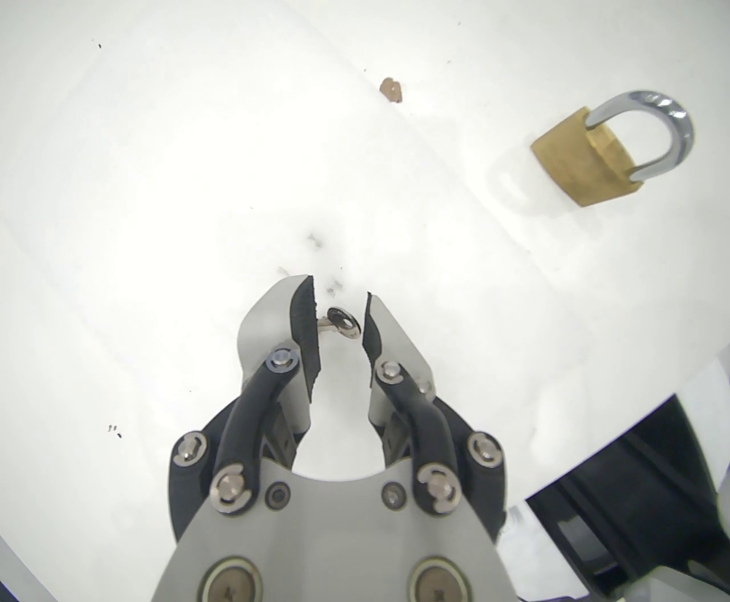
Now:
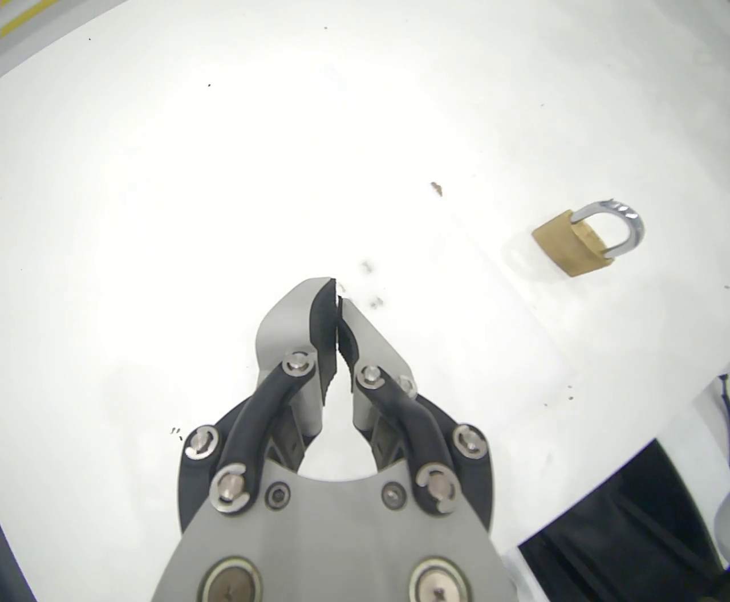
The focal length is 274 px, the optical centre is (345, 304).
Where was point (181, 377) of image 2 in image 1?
[102, 374]
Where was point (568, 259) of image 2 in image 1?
[580, 183]
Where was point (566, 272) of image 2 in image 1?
[575, 201]
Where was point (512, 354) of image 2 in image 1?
[495, 317]
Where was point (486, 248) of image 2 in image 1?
[465, 175]
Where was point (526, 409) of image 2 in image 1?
[510, 380]
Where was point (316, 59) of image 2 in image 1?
out of view
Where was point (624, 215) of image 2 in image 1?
[665, 114]
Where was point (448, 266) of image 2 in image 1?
[412, 205]
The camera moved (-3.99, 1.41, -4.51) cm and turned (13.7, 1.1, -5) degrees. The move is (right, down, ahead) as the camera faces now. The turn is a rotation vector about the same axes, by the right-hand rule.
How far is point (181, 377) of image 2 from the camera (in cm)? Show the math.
Match in image 1: (102, 374)
Lens distortion: too large to triangulate
Estimated depth ≈ 18.7 cm
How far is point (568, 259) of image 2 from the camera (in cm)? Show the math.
Match in image 1: (580, 183)
Lens distortion: too large to triangulate
Estimated depth ≈ 18.8 cm
